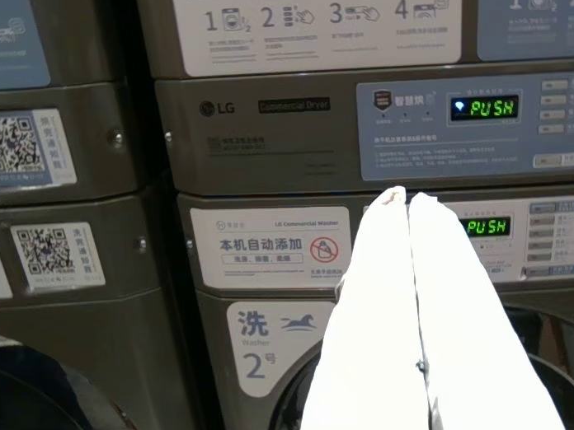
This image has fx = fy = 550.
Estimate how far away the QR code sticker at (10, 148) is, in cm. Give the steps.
Actual size ~ 6.1 cm
Edge pixels: (4, 117), (16, 172)
Size in pixels = sqrt((16 - 4)**2 + (172 - 117)**2) = 56 px
Distance from the camera = focal length * actual size / size in pixels = 550 * 6.1 / 56 = 59.9 cm
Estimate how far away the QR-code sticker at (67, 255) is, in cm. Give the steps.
Actual size ~ 9.4 cm
Edge pixels: (21, 259), (97, 253)
Size in pixels = sqrt((97 - 21)**2 + (259 - 253)**2) = 76 px
Distance from the camera = focal length * actual size / size in pixels = 550 * 9.4 / 76 = 68.0 cm
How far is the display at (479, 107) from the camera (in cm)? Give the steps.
Actual size ~ 7.0 cm
Edge pixels: (451, 109), (518, 106)
Size in pixels = sqrt((518 - 451)**2 + (109 - 106)**2) = 67 px
Distance from the camera = focal length * actual size / size in pixels = 550 * 7.0 / 67 = 57.5 cm
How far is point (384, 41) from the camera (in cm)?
54.4
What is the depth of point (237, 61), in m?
0.561
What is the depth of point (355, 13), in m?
0.535
